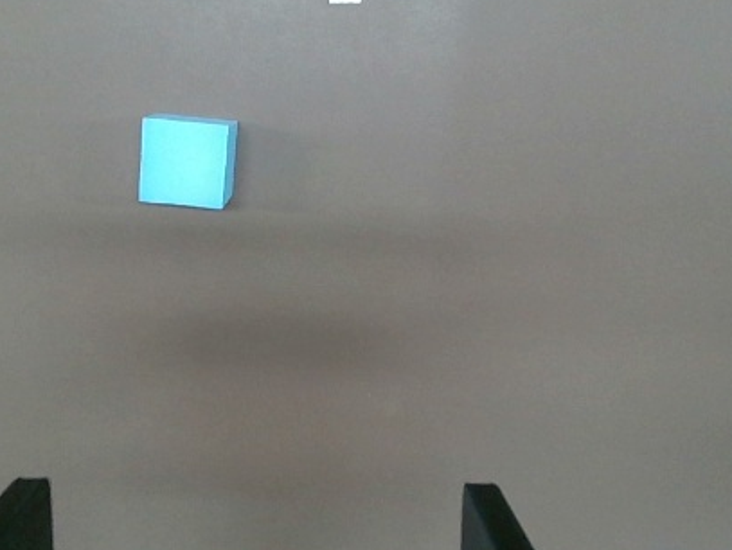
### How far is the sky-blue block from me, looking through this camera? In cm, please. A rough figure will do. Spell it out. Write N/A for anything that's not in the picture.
forty-seven centimetres

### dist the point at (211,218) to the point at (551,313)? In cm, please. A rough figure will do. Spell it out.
twenty-nine centimetres

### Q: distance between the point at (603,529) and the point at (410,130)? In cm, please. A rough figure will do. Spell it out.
forty centimetres

